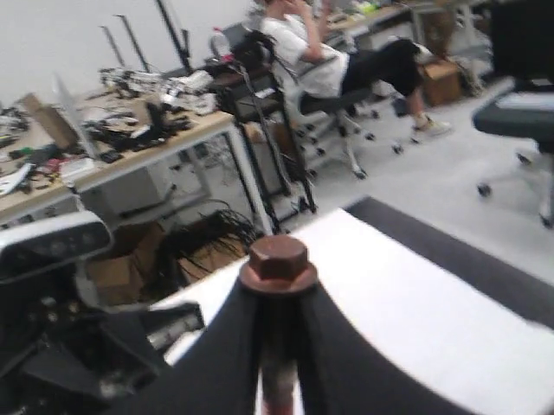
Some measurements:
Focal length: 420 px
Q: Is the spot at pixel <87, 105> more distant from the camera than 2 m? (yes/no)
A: Yes
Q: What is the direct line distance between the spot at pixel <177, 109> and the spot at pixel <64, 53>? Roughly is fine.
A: 2.2 m
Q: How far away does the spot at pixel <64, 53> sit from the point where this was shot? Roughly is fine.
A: 3.5 m
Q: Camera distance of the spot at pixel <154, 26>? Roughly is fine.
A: 3.7 m
